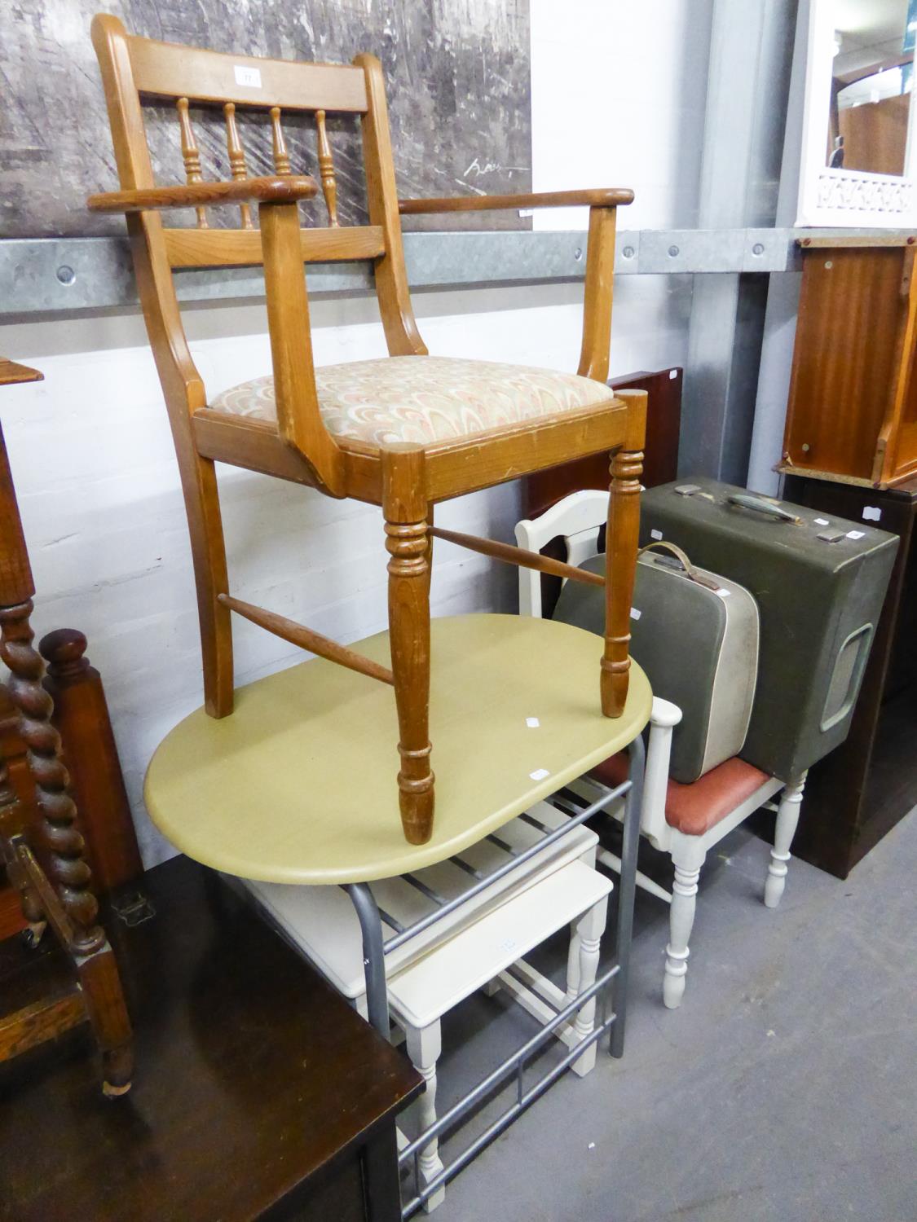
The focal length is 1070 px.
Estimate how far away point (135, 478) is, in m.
1.578
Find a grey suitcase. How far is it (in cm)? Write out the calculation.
Location: (792, 605)
Opposite edges: (731, 485), (844, 737)
Span in the image = sqrt((844 - 731)^2 + (737 - 485)^2) = 276 px
Real span ≈ 46.0 cm
Depth = focal length * real span / span in the image = 1070 * 46.0 / 276 = 178.3 cm
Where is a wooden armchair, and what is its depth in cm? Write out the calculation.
Location: (352, 406)
Opposite edges: (102, 15), (603, 711)
Span in the image = sqrt((603 - 102)^2 + (711 - 15)^2) = 858 px
Real span ≈ 107.1 cm
Depth = focal length * real span / span in the image = 1070 * 107.1 / 858 = 133.6 cm
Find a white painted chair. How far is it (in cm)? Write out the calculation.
Location: (667, 797)
Opposite edges: (553, 507), (681, 995)
Span in the image = sqrt((681 - 553)^2 + (995 - 507)^2) = 505 px
Real span ≈ 84.8 cm
Depth = focal length * real span / span in the image = 1070 * 84.8 / 505 = 179.7 cm
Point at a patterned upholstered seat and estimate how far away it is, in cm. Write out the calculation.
Location: (423, 400)
Opposite edges: (210, 403), (610, 393)
Span in the image = sqrt((610 - 210)^2 + (403 - 393)^2) = 400 px
Real span ≈ 49.3 cm
Depth = focal length * real span / span in the image = 1070 * 49.3 / 400 = 131.9 cm
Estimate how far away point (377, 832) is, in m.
1.283
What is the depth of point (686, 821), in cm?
173.5
